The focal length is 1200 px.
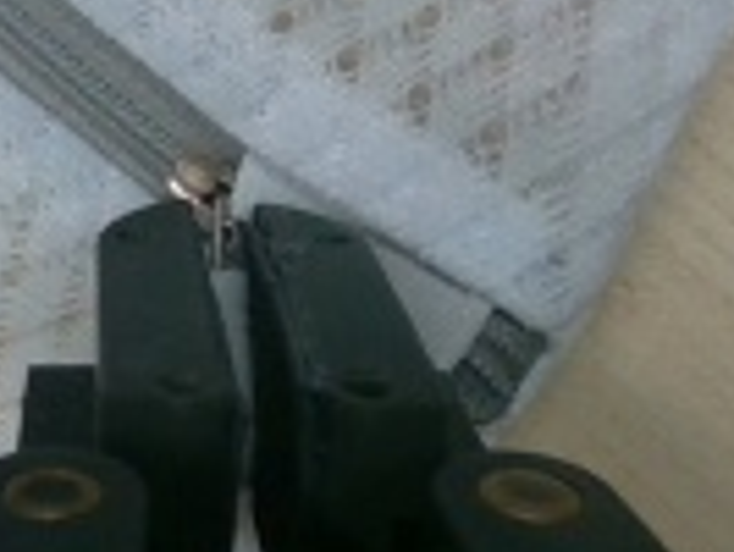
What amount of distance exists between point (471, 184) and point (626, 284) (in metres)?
0.016

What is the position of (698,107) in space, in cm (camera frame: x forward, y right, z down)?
(11.5, 2.9, -1.5)

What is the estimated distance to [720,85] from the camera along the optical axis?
0.116m

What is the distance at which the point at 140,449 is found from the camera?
0.072m

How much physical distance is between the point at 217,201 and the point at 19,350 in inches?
0.82

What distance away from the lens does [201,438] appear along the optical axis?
72mm

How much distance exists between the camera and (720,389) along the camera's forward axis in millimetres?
116

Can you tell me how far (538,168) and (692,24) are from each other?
0.019 m

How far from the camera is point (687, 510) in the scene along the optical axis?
0.116 meters

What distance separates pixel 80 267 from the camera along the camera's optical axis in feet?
0.317

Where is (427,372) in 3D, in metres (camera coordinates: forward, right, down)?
(0.077, 0.003, 0.006)

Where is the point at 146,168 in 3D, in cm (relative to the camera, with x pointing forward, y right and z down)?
(10.0, -1.9, -0.9)

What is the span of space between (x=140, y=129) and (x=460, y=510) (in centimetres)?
4.9

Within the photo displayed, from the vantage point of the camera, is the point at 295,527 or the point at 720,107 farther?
the point at 720,107

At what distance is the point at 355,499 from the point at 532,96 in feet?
0.171

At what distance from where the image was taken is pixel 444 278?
111 mm

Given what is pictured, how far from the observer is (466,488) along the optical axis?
72 mm

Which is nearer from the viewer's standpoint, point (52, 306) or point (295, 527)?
point (295, 527)

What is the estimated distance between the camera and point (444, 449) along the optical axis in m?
0.075
